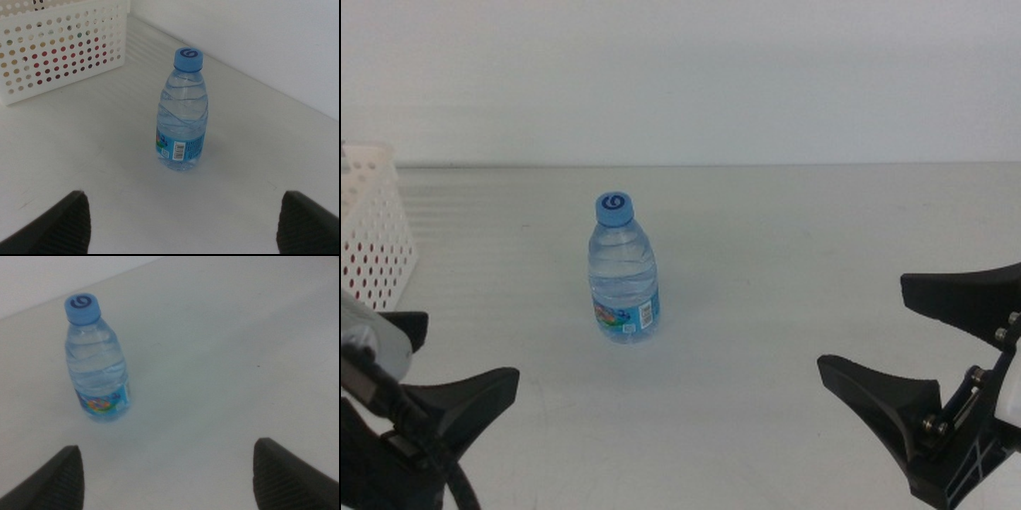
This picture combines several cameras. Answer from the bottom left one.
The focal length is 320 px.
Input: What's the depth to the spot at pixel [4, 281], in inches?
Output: It's roughly 21 in from the lens.
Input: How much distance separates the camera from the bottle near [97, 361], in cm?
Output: About 33 cm.
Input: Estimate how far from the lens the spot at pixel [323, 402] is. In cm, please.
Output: Roughly 42 cm from the viewpoint.
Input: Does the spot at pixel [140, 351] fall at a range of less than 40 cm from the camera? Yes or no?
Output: no
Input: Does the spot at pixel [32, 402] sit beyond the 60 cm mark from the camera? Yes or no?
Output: no
